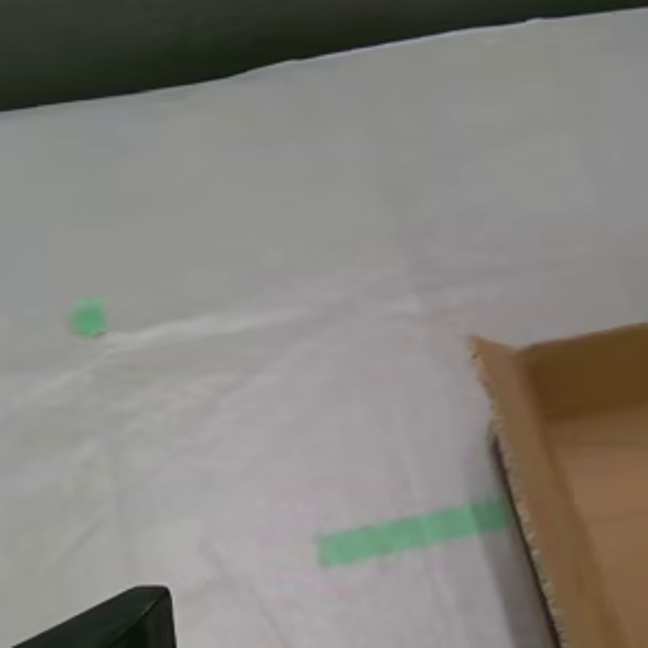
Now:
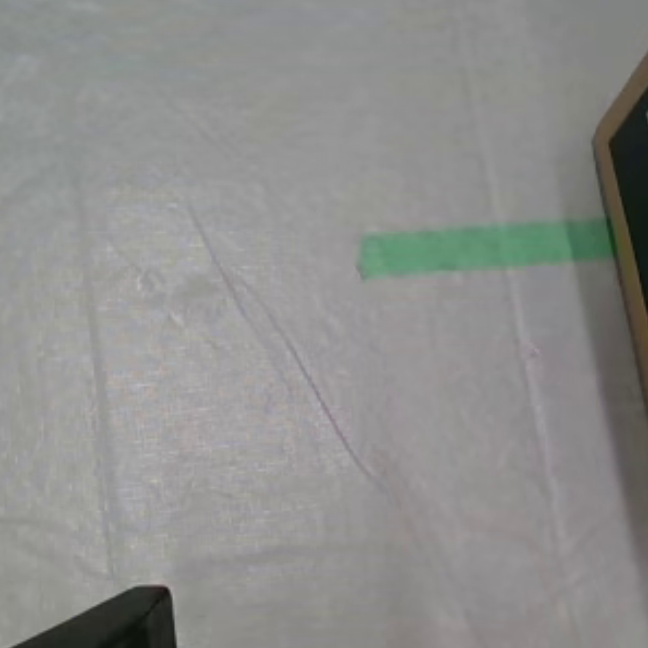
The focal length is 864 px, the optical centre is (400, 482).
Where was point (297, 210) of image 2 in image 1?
[274, 525]
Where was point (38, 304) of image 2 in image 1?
hidden
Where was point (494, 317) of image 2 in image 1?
[421, 584]
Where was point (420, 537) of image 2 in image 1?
out of view
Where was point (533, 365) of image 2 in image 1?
[453, 617]
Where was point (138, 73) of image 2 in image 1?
[160, 444]
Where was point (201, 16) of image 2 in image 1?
[202, 397]
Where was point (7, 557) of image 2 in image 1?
out of view
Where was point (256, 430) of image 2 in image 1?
out of view
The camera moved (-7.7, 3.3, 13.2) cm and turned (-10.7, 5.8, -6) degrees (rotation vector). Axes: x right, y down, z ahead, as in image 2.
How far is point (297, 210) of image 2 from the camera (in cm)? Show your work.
Match in image 1: (274, 525)
Lens distortion: small
Without the rotation = (274, 525) rotated by (10.7, -5.8, 6) degrees = (186, 344)
Parallax in y = 344 - 210 = 134 px
Pixels from centre = 344 - 482 = -138 px
Depth = (focal length * move down - pixels from centre * move ahead) / parallax = (864 * 3.3 - (-138) * 13.2) / 134 = (2851.2 - (-1821.6)) / 134 = 4672.8 / 134 = 34.9 cm
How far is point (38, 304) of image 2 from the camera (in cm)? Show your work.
Match in image 1: hidden, so can't triangulate
Depth ≈ 31.9 cm
